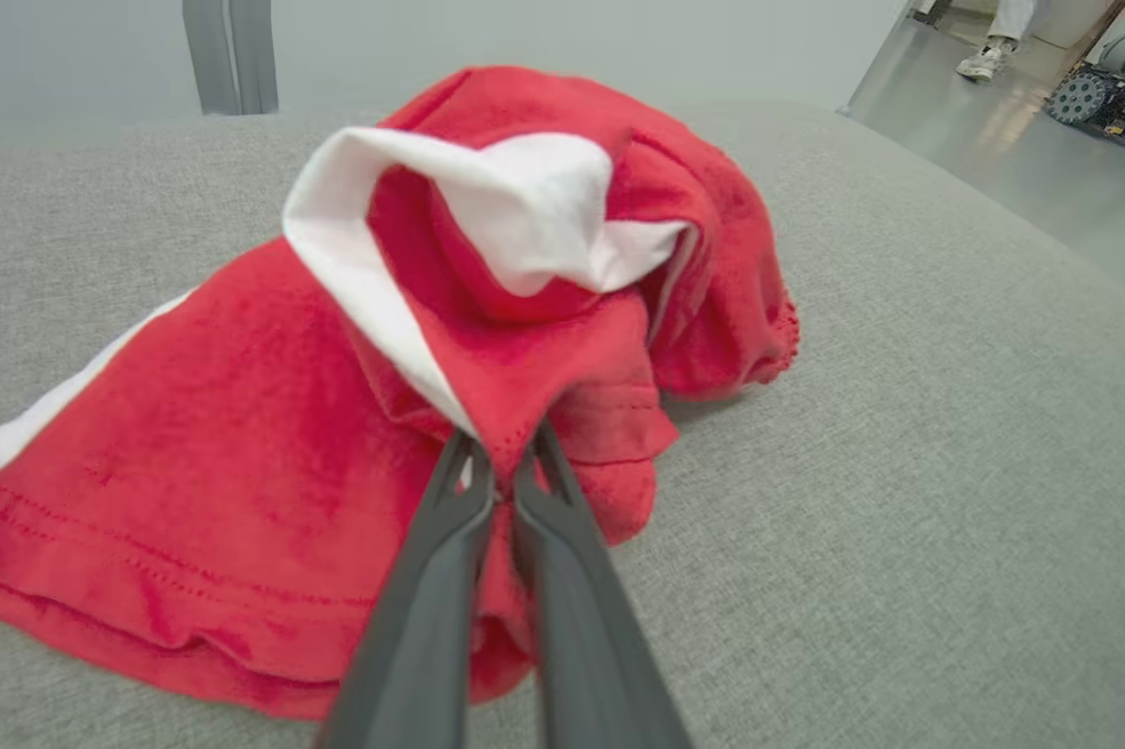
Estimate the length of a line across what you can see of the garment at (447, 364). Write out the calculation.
Real span ≈ 18.4 cm
Edges: (88, 659), (713, 146)
Span in the image = √((713 - 88)² + (659 - 146)²) = 809 px
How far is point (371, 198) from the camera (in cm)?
10.7
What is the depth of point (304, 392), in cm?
15.5
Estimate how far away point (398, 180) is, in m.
0.105
